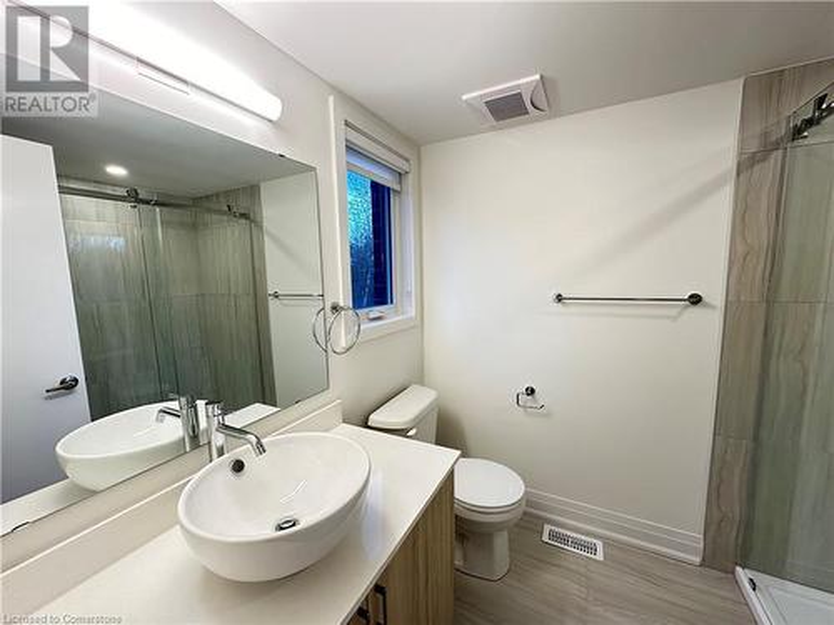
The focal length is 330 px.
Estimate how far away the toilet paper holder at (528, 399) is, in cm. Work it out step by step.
Edges: (515, 404), (544, 404)
True size ~ 16.1 cm
Size in pixels = 544 - 515 = 29 px
Distance from the camera = focal length * true size / size in pixels = 330 * 16.1 / 29 = 183.2 cm
